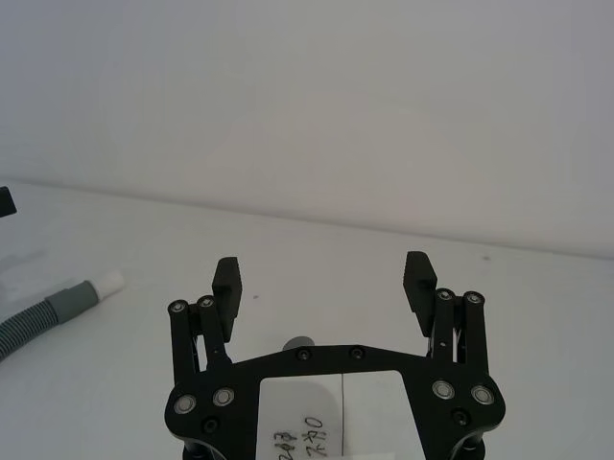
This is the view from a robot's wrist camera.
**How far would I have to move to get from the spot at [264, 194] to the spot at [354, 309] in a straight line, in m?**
0.225 meters

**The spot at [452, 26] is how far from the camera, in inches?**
14.5 inches

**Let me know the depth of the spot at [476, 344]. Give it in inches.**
5.2 inches

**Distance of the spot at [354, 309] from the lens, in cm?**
36.0 centimeters

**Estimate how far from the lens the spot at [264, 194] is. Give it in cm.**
51.7 centimeters

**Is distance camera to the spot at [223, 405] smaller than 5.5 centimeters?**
nope

